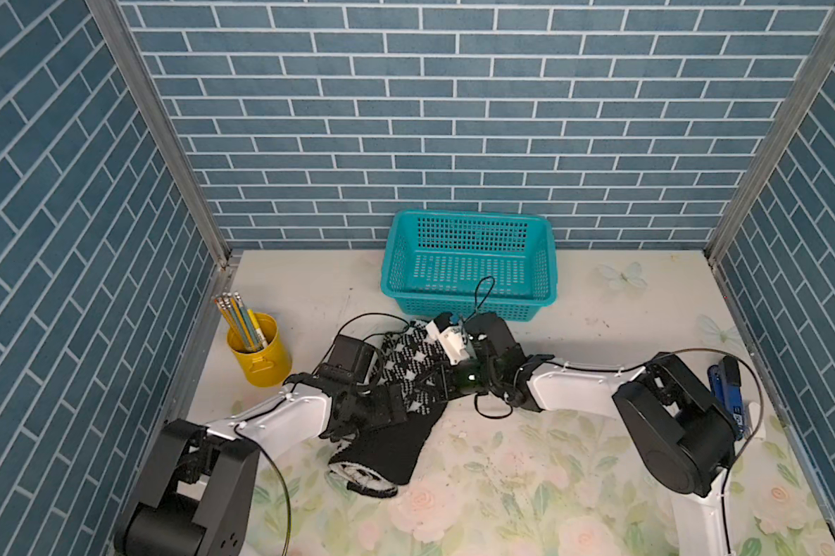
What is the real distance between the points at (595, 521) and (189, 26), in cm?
106.3
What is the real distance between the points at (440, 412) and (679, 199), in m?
0.72
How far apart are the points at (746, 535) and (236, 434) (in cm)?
80.3
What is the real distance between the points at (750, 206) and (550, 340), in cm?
54.2
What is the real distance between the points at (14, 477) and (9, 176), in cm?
39.0
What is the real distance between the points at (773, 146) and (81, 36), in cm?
124.3
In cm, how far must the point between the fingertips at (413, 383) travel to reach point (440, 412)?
7.1
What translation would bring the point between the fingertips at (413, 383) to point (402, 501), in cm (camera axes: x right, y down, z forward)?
-1.4, 18.5, -7.2
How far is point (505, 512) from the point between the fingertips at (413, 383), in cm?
26.7
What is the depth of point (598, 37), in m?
0.89
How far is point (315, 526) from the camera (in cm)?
83.9
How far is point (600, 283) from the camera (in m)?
1.19
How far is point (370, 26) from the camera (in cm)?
87.2
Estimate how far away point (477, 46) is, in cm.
89.6
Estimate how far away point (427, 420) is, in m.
0.92
